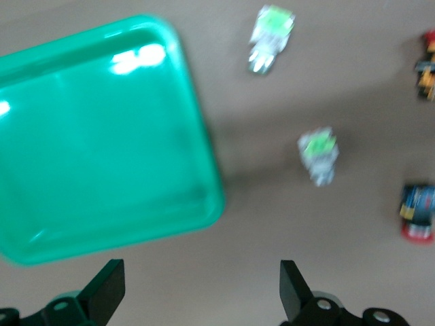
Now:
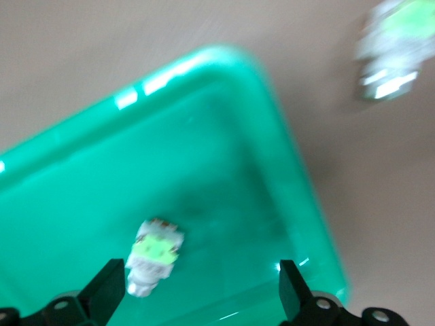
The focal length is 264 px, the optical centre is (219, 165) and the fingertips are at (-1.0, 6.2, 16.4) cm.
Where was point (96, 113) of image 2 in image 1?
[70, 41]
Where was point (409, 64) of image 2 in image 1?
[269, 49]
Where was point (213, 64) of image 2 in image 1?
[151, 27]
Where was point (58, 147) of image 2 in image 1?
[35, 63]
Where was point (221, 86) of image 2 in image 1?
[155, 45]
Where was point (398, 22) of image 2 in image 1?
[266, 22]
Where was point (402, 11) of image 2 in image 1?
[266, 16]
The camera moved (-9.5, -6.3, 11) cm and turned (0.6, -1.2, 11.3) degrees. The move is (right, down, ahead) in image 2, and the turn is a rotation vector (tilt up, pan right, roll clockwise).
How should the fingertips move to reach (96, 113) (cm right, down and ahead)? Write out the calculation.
Match in image 1: (70, 41)
Lens distortion: small
Without the rotation = (70, 41) rotated by (-0.6, 1.2, -11.3) degrees = (57, 76)
Shift in x = 57 - 96 = -39 px
Pixels from centre = 57 - 219 = -162 px
Depth = (focal length · move right - pixels from centre · move ahead) / shift = (264 · (-9.5) - (-162) · 11) / (-39) = (-2508 - (-1782)) / (-39) = -726 / (-39) = 18.6 cm
Right of the camera = (x - centre x) · depth / focal length = (96 - 219) · 18.6 / 264 = -8.7 cm
Down from the camera = (y - centre y) · depth / focal length = (113 - 165) · 18.6 / 264 = -3.7 cm
From the fingertips = (right, down, depth) - fingertips = (-8.7, -3.7, 18.6) - (-1.0, 6.2, 16.4) = (-7.7, -9.9, 2.2) cm
Between the fingers? no
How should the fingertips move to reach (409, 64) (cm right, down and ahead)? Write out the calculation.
Match in image 1: (269, 49)
Lens distortion: small
Without the rotation = (269, 49) rotated by (-0.6, 1.2, -11.3) degrees = (251, 44)
Shift in x = 251 - 409 = -158 px
Pixels from centre = 251 - 219 = 32 px
Depth = (focal length · move right - pixels from centre · move ahead) / shift = (264 · (-9.5) - 32 · 11) / (-158) = (-2508 - 352) / (-158) = -2860 / (-158) = 18.1 cm
Right of the camera ≈ 13.2 cm
Down from the camera ≈ -7.1 cm
From the fingertips = (right, down, depth) - fingertips = (13.2, -7.1, 18.1) - (-1.0, 6.2, 16.4) = (14.2, -13.3, 1.7) cm
Between the fingers? no
